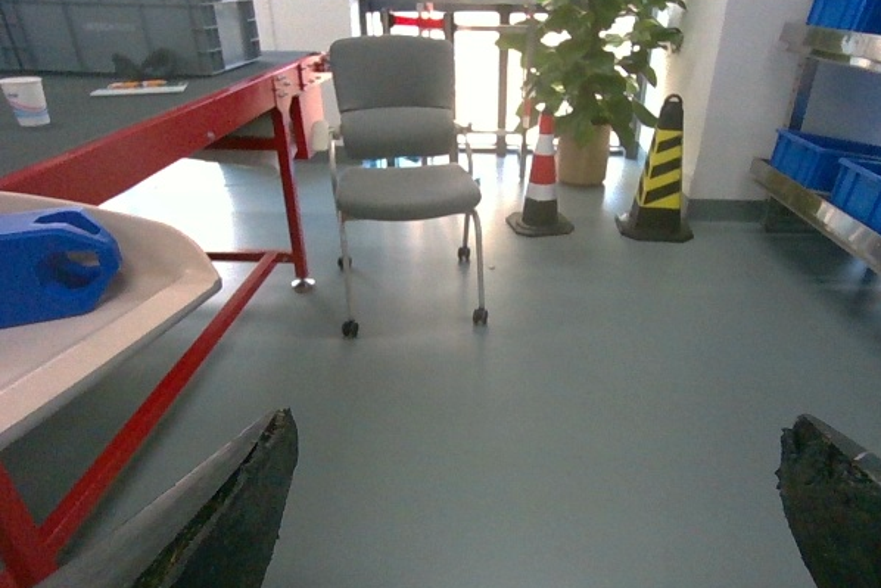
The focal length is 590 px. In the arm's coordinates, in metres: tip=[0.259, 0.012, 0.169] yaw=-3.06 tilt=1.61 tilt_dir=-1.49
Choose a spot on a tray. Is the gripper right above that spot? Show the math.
Tray: pixel (103, 324)
Where the gripper would land: below the picture
Error right in the picture ~ -0.200 m
Error up in the picture ~ 0.173 m
Picture right, in the arm's axes = (cos(yaw), sin(yaw)) = (cos(-3.06), sin(-3.06)) = (-0.997, -0.082)
Picture up, in the arm's axes = (-sin(yaw), cos(yaw)) = (0.082, -0.997)
Move = error right * picture right + error up * picture up = -0.200 * (-0.997, -0.082) + 0.173 * (0.082, -0.997) = (0.214, -0.156) m
New position = tip + move = (0.259, 0.012) + (0.214, -0.156) = (0.473, -0.144) m
Distance to move = sqrt(0.214**2 + (-0.156)**2) = 0.265 m
Lined up (within 0.02 m)? 0.265 >= 0.02, so no
